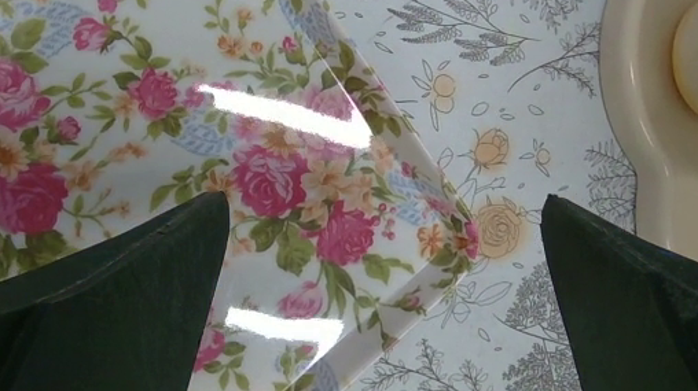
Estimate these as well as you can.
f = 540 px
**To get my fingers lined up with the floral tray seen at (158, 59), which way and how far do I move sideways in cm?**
8.6 to the left

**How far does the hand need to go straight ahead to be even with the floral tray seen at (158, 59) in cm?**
7.1

